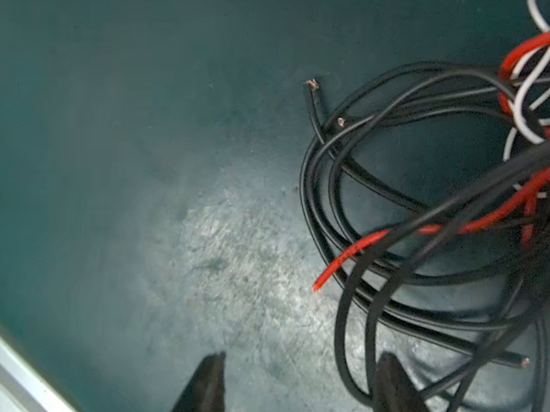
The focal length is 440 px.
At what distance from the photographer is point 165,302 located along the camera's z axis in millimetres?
220

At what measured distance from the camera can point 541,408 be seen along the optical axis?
169mm

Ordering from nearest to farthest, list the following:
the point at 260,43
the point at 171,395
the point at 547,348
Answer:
the point at 547,348
the point at 260,43
the point at 171,395

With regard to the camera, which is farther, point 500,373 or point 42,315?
point 42,315

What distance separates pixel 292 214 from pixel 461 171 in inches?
2.81

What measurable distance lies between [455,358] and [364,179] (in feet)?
0.240

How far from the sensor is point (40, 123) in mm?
234

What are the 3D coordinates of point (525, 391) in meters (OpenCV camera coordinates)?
(0.094, 0.064, 0.172)

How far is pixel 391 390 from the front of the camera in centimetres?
8.5

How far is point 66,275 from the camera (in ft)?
0.779

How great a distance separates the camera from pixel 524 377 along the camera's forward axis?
0.563 feet

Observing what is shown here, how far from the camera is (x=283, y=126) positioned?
191 millimetres

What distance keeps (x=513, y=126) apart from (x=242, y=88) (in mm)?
113

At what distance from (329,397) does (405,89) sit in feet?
0.406

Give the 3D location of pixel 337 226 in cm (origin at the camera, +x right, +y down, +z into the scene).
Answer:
(2.8, 0.7, 18.9)

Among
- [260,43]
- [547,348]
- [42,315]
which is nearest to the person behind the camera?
[547,348]

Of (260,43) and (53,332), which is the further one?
(53,332)

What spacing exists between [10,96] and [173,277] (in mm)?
131

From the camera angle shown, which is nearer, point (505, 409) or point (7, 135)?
point (505, 409)

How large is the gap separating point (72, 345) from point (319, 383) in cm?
12.7

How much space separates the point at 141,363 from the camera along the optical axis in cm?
22.7

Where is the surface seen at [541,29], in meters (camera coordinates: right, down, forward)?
(0.102, -0.063, 0.154)

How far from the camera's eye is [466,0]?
161mm
